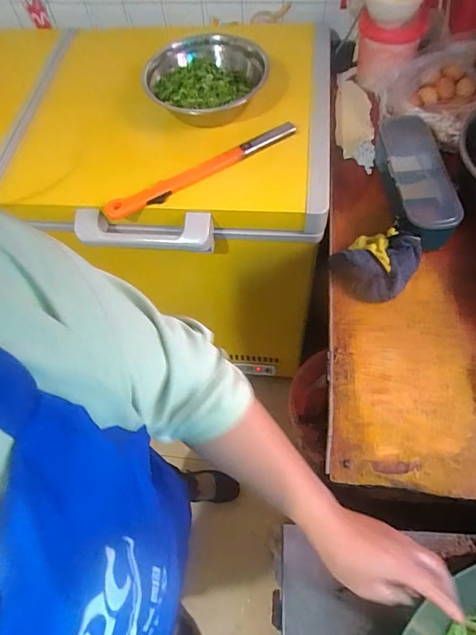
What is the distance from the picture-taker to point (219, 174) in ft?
2.457

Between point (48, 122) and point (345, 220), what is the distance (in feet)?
3.505

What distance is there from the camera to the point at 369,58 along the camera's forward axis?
853 millimetres

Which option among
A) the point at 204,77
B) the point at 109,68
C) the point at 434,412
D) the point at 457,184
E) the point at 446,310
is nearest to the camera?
the point at 434,412

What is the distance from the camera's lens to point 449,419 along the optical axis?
574 mm

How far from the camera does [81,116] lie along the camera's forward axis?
127.6cm

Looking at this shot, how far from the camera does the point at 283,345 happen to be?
1.136m

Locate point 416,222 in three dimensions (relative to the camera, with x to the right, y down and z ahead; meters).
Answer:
(0.289, -0.153, 0.667)

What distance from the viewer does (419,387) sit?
0.600m

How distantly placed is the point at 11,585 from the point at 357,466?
45.8cm

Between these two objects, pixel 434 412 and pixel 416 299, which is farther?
pixel 416 299

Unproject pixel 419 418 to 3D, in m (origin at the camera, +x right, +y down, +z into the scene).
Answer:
(0.254, 0.142, 0.579)

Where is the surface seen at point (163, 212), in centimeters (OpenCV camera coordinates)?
(-13.4, -18.9, 73.8)

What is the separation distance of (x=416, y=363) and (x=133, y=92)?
1019mm

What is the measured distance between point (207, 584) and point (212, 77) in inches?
51.37

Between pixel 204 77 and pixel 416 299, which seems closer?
pixel 416 299

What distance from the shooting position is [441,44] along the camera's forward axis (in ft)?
2.603

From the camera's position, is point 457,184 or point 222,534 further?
point 222,534

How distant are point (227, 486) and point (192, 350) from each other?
975 millimetres

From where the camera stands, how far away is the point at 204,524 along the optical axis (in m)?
1.307

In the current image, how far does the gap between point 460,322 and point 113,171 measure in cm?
121.2

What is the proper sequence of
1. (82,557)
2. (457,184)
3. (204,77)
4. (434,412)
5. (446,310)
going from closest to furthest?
(82,557) → (434,412) → (446,310) → (457,184) → (204,77)

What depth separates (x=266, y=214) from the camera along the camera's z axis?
732mm
